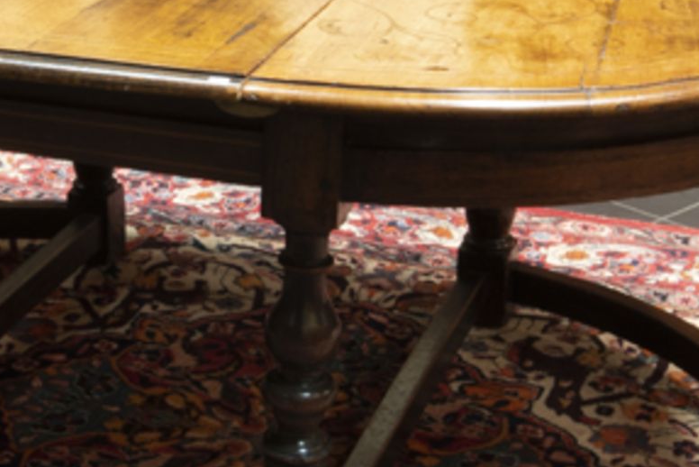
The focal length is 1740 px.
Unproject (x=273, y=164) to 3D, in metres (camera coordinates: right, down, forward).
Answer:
(-0.08, -0.07, 1.88)

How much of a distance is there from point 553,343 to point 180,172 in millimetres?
1233

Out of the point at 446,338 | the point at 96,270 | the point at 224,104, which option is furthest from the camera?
the point at 96,270

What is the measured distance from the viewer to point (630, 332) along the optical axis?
2922 millimetres

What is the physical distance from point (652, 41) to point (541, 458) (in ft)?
2.89

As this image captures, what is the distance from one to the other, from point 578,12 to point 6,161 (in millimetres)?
2000

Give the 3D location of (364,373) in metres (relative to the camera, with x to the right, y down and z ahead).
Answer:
(0.02, 0.23, 2.90)

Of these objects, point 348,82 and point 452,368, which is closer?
point 348,82

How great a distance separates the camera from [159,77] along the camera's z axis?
1.82 m

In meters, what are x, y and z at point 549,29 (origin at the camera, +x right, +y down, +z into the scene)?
(0.23, -0.23, 2.02)

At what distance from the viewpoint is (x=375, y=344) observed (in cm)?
301

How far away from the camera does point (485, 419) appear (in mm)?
2774

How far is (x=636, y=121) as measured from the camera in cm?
194

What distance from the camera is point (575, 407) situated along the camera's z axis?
2.83m

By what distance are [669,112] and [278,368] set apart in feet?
1.72

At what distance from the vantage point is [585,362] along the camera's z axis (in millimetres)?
2981

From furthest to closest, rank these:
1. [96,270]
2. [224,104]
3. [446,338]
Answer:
1. [96,270]
2. [446,338]
3. [224,104]

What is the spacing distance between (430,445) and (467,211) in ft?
2.14

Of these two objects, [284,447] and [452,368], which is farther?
[452,368]

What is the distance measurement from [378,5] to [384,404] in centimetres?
65

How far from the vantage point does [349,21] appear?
2.02m

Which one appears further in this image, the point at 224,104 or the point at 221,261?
the point at 221,261

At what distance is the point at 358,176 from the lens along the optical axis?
1895 millimetres
